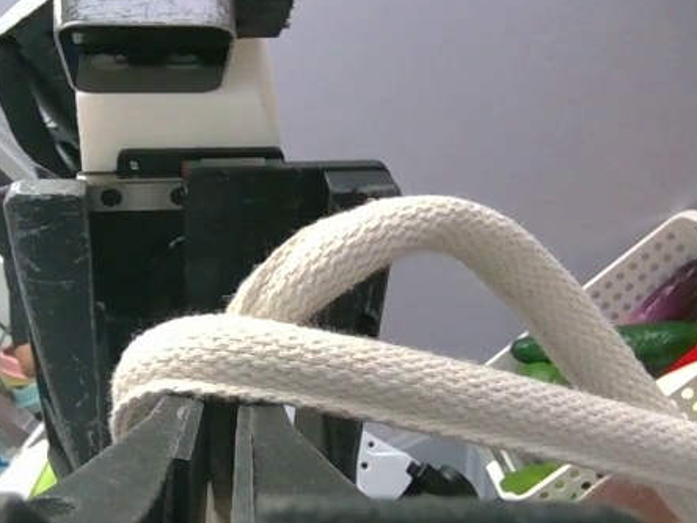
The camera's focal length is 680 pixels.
The point at (79, 212) appears at a camera distance of 171 millimeters.
The point at (539, 195) lies at roughly 741 millimeters from the camera.
By my estimate, the point at (609, 171) is 717 millimeters from the camera.
Measured from the camera, the point at (317, 374) is 116 millimeters away.
The point at (91, 252) has a depth from the camera of 183 millimeters.
Taking the point at (178, 470) as the reference, the point at (96, 162) is farther away by 106 millimeters.
distance from the point at (79, 212) to the point at (609, 171) is roughly 639 millimeters
